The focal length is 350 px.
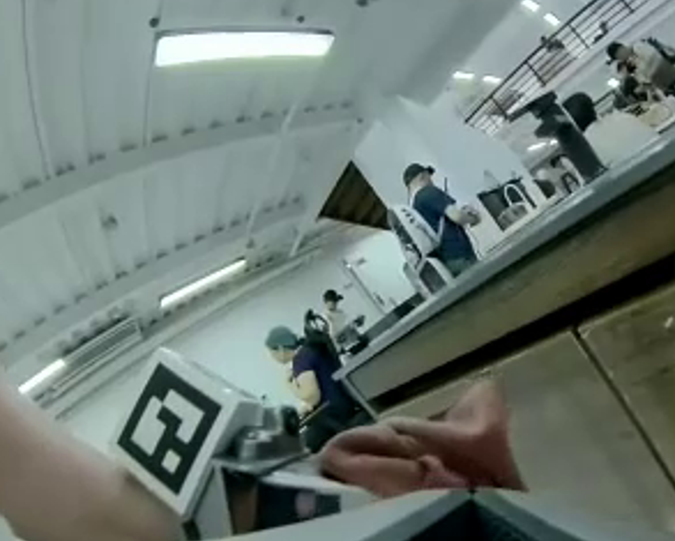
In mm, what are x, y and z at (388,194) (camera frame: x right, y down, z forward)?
(545, -872, 4017)

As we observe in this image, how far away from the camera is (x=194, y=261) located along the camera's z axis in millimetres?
4252

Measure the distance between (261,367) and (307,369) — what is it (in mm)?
2574

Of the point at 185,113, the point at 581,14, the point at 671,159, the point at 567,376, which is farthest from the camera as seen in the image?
the point at 581,14

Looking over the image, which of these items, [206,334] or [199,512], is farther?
[206,334]

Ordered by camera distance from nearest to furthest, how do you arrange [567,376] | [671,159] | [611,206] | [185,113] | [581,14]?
[671,159]
[611,206]
[567,376]
[185,113]
[581,14]

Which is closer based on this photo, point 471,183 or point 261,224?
point 471,183

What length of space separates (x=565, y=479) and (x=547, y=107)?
598 millimetres

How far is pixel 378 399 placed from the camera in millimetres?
506

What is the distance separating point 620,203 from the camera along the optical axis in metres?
0.174

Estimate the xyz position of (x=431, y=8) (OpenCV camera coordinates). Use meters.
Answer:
(0.656, -2.450, 2.850)

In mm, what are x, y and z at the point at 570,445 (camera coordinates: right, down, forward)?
(233, 186, 278)

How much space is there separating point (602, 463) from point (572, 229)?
0.866ft

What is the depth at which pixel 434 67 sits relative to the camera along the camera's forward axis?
147.86 inches

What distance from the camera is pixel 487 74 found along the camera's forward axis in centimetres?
390.4

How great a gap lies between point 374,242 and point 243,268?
178.9 centimetres

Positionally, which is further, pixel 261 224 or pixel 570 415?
pixel 261 224

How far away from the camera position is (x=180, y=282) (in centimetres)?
438.0

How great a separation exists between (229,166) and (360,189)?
170.3 centimetres

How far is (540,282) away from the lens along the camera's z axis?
24.1 cm

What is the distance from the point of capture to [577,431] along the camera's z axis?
26.6 cm

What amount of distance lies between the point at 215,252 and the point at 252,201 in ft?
2.394

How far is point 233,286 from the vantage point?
5.009 m
